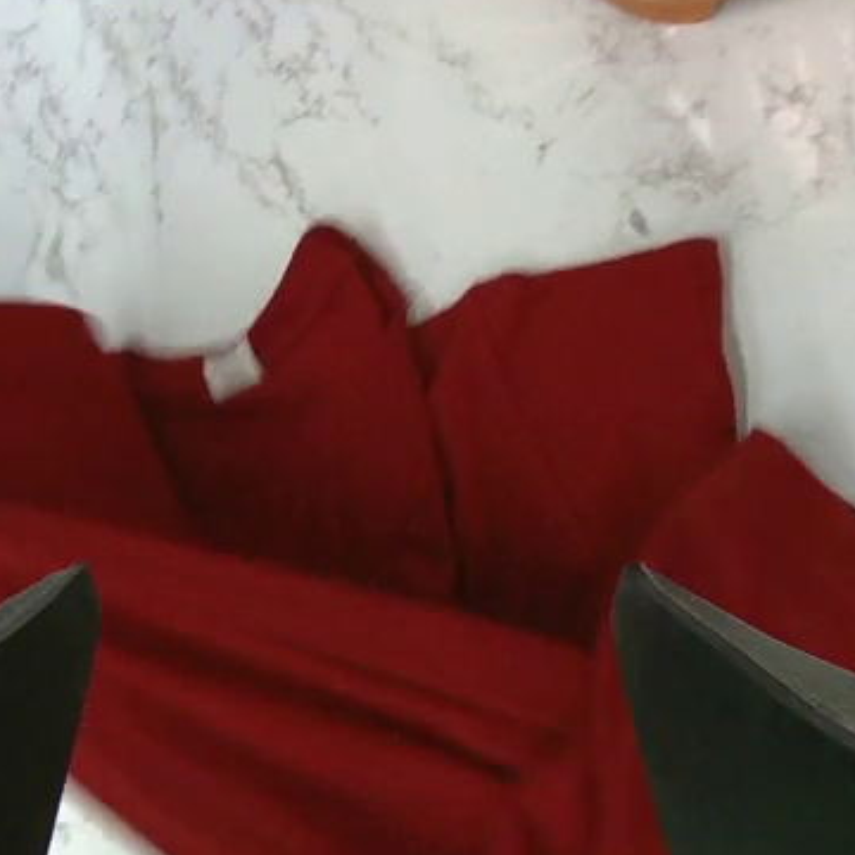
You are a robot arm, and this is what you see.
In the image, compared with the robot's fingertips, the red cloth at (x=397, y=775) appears lower.
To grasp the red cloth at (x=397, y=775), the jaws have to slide right.
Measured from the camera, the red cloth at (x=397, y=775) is 338mm away.
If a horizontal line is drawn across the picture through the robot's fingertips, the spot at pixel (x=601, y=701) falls below it.
